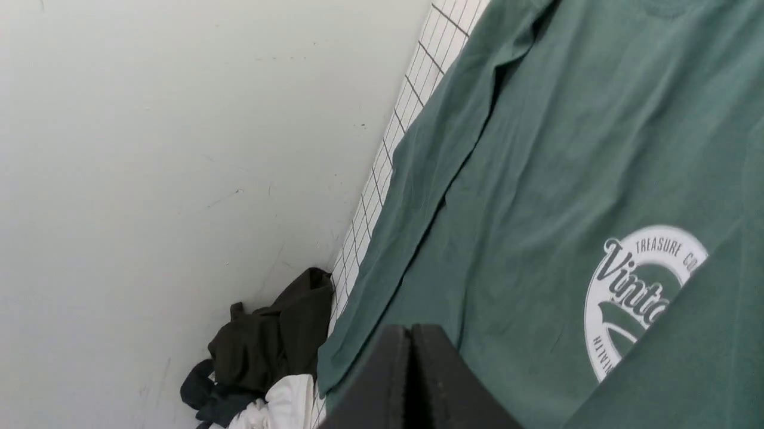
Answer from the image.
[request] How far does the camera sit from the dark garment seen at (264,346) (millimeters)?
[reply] 846 millimeters.
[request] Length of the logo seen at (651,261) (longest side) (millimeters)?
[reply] 75 millimeters.
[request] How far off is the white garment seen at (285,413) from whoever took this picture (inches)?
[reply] 32.3 inches.
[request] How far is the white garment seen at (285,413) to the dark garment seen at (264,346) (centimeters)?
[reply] 10.5 centimeters.
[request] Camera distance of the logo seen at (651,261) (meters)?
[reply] 0.259 meters.
